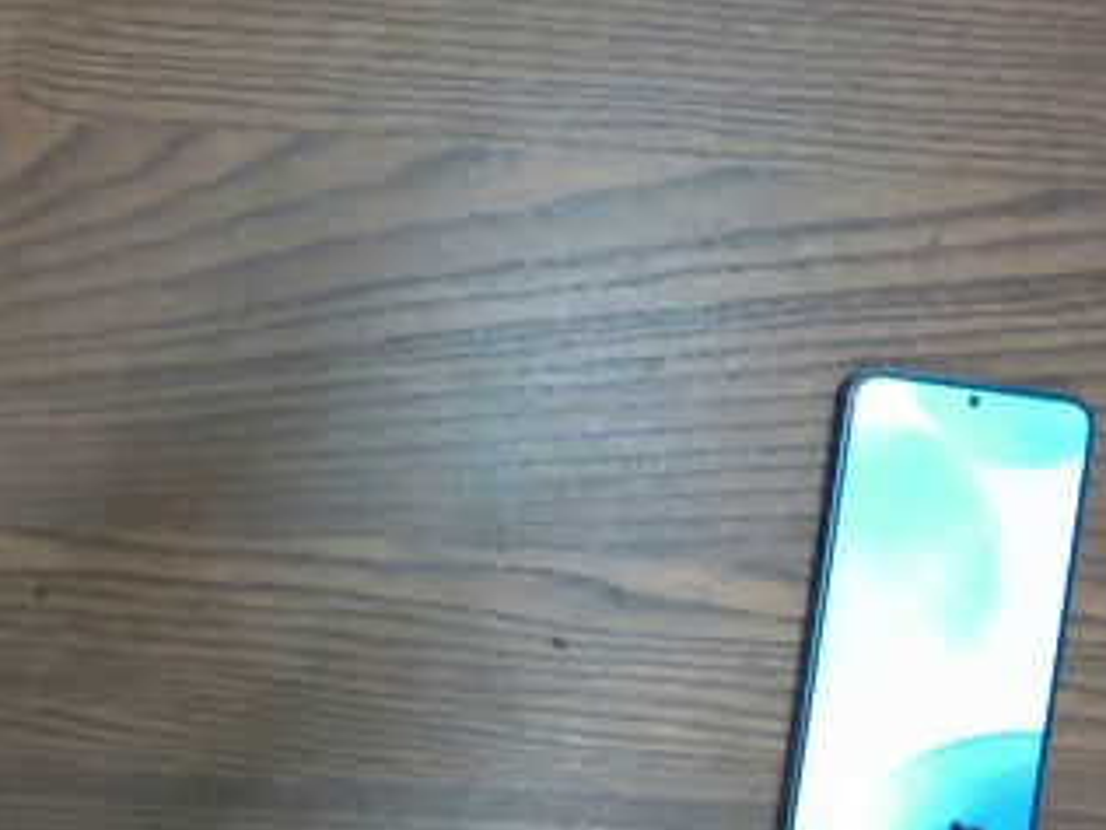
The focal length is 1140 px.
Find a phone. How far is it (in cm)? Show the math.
Position in the image: (964, 457)
Edges: (814, 626), (1057, 661)
Apparent span = √((1057 − 814)² + (661 − 626)²) = 246 px
Actual span ≈ 7.5 cm
Distance = focal length × actual span / apparent span = 1140 × 7.5 / 246 = 34.8 cm
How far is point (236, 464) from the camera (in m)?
0.341
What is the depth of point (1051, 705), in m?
0.342
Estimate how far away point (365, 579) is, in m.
0.344
